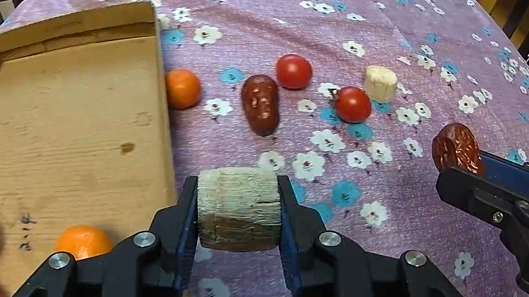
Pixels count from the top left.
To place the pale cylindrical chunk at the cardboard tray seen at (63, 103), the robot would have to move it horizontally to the left in the image.
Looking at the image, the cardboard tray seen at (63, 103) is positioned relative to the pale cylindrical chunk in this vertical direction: up.
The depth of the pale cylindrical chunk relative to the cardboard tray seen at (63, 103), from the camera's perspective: closer.
